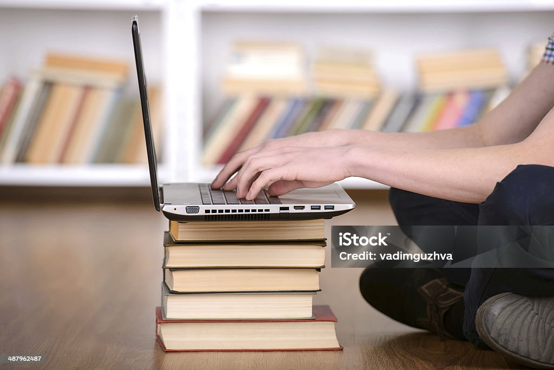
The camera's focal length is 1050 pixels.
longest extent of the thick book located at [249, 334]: 0.23 meters
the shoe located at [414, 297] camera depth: 1.49 meters
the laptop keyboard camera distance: 1.35 meters
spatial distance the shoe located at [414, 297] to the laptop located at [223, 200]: 0.34 meters
